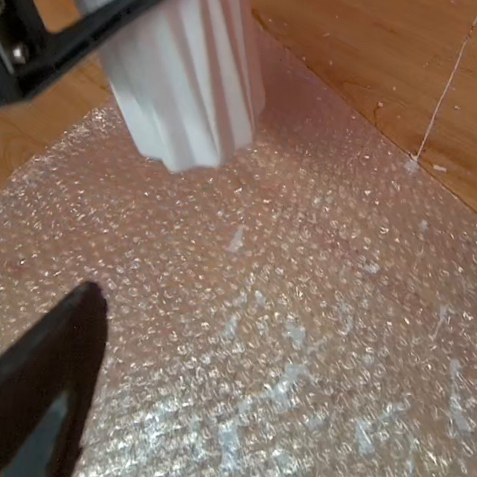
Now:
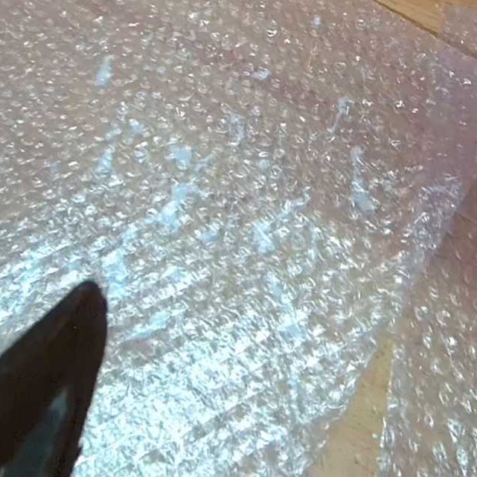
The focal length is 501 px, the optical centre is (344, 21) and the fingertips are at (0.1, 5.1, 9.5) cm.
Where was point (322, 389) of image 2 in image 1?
out of view
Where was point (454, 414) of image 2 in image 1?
out of view
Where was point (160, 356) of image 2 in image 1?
out of view
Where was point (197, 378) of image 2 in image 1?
out of view
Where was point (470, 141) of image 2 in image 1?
out of view
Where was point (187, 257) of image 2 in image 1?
[294, 442]
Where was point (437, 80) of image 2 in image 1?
out of view
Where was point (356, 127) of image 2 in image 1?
[456, 340]
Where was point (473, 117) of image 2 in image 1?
out of view
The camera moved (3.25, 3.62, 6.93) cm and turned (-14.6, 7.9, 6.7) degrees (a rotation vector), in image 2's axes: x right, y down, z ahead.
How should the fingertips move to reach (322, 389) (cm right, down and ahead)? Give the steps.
Match in image 1: out of view, so can't triangulate
Depth by eye ≈ 22.9 cm
Right of the camera ≈ -1.0 cm
Down from the camera ≈ 15.7 cm
Offset = (right, down, depth) - fingertips = (-1.0, 15.7, 22.9) - (0.1, 5.1, 9.5) = (-1.1, 10.6, 13.4) cm
Between the fingers? no
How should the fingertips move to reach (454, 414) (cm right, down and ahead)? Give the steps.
Match in image 1: out of view, so can't triangulate
Depth by eye ≈ 21.9 cm
Right of the camera ≈ 4.8 cm
Down from the camera ≈ 16.1 cm
Offset = (right, down, depth) - fingertips = (4.8, 16.1, 21.9) - (0.1, 5.1, 9.5) = (4.7, 11.0, 12.4) cm
Between the fingers? no
